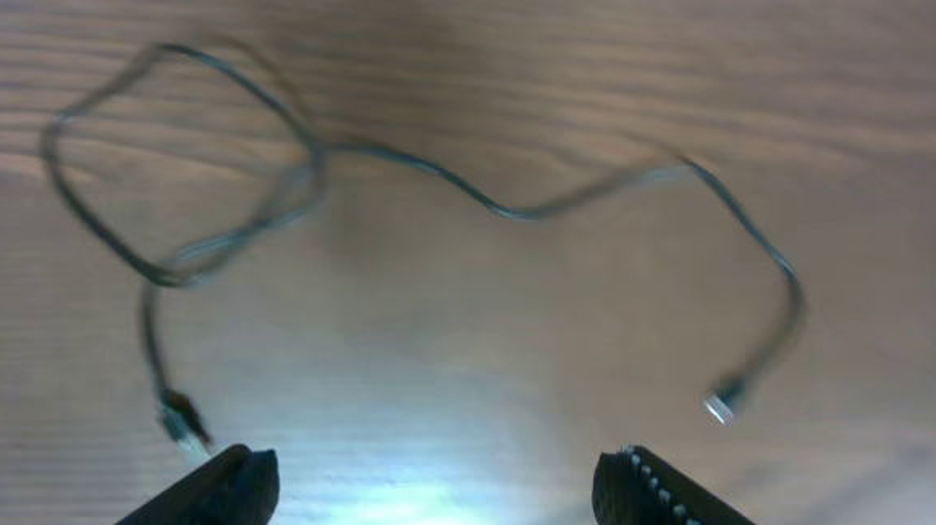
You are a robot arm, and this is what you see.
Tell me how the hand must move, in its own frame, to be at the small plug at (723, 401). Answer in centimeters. 16.6 to the right, then 11.9 down, then 17.5 forward
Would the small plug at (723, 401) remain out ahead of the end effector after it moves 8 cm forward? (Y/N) Y
